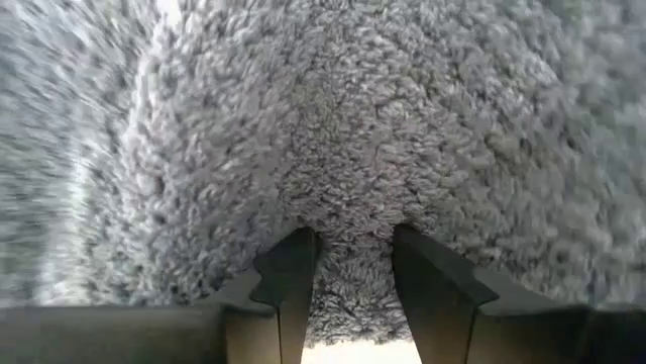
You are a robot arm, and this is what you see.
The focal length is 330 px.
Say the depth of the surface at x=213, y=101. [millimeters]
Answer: 99
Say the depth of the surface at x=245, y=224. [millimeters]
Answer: 109
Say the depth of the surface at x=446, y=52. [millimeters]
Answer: 93
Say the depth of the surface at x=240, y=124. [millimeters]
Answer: 100
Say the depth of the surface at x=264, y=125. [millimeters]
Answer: 101
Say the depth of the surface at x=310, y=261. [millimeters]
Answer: 91
